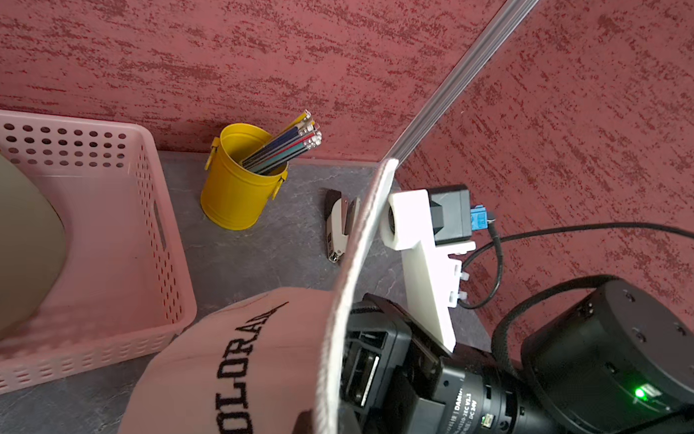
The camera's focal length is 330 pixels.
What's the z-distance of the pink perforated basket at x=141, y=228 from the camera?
41 centimeters
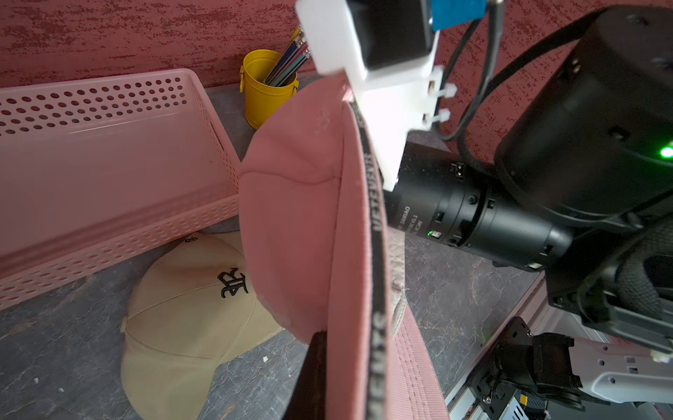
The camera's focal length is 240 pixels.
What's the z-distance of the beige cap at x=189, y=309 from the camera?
27 centimeters
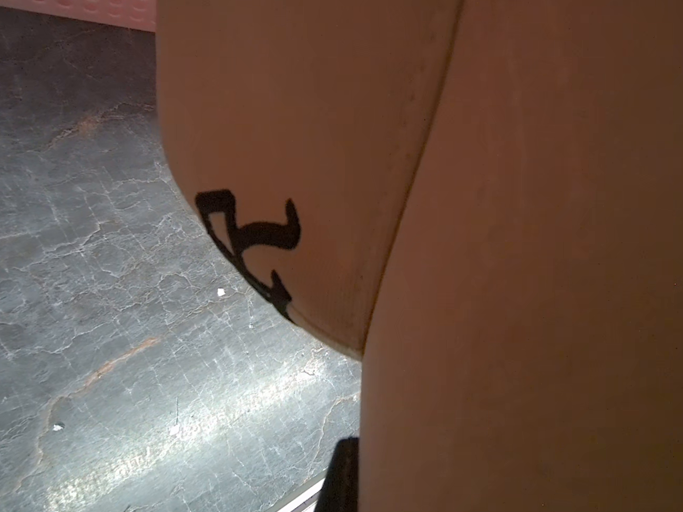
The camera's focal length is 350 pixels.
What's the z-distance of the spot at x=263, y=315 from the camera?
37 centimeters
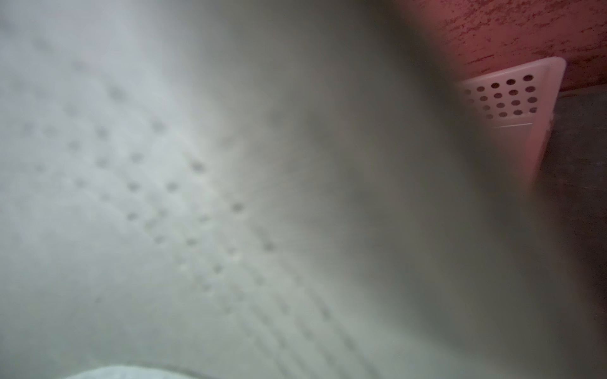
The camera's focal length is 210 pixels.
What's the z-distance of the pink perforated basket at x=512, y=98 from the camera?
27 centimeters
